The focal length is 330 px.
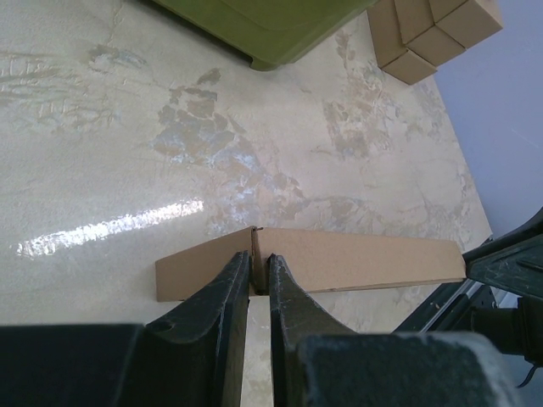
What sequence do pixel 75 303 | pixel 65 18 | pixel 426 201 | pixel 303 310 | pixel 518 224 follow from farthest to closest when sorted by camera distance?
pixel 518 224, pixel 426 201, pixel 65 18, pixel 75 303, pixel 303 310

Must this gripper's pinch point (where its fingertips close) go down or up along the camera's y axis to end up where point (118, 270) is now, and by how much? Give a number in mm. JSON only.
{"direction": "down", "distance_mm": 21}

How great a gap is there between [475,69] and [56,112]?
0.728 m

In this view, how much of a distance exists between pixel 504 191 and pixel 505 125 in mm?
130

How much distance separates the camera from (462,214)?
1.968ft

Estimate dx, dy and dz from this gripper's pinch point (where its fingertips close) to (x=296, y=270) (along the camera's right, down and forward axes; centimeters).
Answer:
(1.8, 0.6, 0.8)

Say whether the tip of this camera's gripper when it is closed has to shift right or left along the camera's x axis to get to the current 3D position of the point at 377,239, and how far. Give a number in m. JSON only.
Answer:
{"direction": "right", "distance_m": 0.071}

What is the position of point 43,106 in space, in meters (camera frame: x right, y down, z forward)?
(-0.162, -0.069, 0.227)

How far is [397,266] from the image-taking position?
0.206 meters

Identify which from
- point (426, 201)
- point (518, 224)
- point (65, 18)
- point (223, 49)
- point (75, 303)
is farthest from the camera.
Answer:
point (518, 224)

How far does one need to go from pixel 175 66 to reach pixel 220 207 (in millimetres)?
136

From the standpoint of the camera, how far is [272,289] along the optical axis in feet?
0.329

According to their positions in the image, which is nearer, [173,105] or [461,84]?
[173,105]

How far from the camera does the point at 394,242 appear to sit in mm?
214

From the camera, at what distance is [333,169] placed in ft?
1.322

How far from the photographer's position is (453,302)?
506 millimetres

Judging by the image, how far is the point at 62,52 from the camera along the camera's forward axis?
0.244m

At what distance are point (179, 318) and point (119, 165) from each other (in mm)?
204

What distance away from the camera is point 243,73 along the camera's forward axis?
0.351 metres

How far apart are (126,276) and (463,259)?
10.39 inches

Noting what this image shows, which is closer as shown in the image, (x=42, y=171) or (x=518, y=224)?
(x=42, y=171)

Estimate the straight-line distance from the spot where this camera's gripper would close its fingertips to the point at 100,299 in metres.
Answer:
0.137

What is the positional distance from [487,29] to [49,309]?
597 mm

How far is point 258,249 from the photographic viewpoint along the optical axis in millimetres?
149

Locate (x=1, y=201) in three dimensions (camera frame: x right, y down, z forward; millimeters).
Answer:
(-169, -3, 200)

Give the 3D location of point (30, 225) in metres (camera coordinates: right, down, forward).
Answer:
(-0.156, 0.012, 0.206)

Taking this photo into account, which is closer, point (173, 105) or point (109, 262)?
point (109, 262)
